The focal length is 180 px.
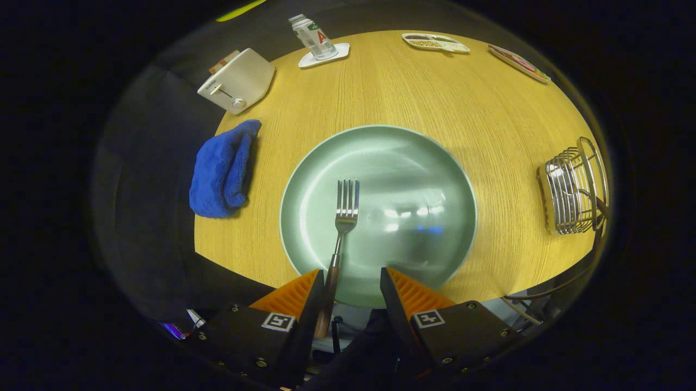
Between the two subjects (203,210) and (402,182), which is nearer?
(402,182)

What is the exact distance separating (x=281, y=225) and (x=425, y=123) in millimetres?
229

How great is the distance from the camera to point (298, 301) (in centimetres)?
8.8

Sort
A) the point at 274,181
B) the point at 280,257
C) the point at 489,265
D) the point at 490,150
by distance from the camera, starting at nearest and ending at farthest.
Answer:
1. the point at 489,265
2. the point at 490,150
3. the point at 280,257
4. the point at 274,181

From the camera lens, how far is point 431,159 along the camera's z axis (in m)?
0.16

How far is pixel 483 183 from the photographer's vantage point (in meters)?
0.15

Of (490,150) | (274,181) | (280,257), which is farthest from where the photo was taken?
(274,181)

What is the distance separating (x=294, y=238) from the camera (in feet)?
0.63

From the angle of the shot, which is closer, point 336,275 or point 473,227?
point 473,227

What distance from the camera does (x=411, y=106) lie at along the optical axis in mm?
206

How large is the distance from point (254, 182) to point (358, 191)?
181mm

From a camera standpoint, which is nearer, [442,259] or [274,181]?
[442,259]

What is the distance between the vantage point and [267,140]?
0.902ft

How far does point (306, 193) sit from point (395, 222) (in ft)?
0.36

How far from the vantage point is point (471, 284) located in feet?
0.41

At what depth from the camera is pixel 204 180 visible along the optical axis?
197 mm

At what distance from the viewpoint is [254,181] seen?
0.837 feet

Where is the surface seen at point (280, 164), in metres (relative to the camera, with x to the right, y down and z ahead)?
(-0.110, -0.058, 0.245)

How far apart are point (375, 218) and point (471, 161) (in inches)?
5.33

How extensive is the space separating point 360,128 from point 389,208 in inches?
4.03

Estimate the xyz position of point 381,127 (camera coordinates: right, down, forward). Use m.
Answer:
(0.030, -0.085, 0.169)

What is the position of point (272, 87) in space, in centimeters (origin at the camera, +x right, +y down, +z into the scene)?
(-21.5, -34.1, 33.7)

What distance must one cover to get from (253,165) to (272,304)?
0.869 feet
